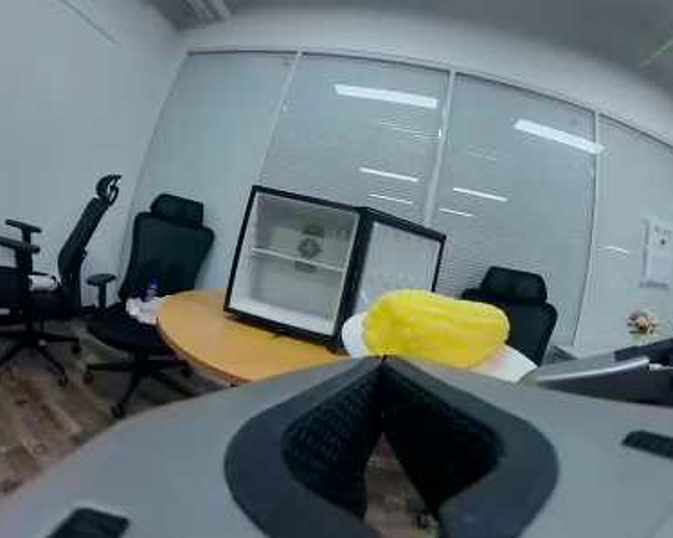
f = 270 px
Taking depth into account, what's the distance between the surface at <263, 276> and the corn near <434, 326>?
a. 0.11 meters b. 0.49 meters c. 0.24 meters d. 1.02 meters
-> d. 1.02 meters
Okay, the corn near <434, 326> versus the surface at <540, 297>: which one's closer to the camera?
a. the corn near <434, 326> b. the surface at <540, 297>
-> a. the corn near <434, 326>
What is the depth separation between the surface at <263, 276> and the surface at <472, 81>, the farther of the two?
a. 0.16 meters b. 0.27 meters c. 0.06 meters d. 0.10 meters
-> b. 0.27 meters
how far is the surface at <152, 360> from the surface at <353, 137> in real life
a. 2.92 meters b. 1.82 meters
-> b. 1.82 meters
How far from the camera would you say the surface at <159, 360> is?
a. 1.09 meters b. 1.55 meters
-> b. 1.55 meters
